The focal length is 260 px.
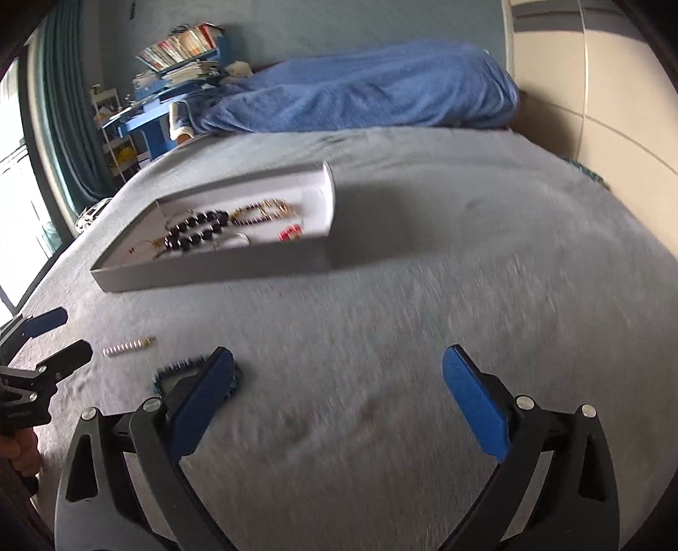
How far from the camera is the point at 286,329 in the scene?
17.9 cm

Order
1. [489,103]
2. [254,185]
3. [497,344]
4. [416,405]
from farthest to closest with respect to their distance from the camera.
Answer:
[489,103], [254,185], [497,344], [416,405]

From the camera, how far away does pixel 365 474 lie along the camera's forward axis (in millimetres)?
102

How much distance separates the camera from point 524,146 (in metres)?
0.551

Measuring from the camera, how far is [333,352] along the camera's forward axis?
0.161 metres

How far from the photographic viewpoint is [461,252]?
0.223 metres

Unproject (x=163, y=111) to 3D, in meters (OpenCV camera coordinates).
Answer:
(-1.015, -0.984, 1.046)

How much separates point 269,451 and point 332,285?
0.132 metres

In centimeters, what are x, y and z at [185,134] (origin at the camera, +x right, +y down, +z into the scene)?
(-62.4, -59.8, 83.0)

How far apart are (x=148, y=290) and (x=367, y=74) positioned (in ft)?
3.369

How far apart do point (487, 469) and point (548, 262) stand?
0.687ft

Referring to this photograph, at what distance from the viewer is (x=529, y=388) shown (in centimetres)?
11.8

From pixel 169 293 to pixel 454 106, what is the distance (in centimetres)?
91.2

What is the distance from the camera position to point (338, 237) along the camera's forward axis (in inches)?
10.15

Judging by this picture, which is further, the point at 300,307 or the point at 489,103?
the point at 489,103

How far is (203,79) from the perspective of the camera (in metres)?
0.908

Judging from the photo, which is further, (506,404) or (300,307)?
(300,307)
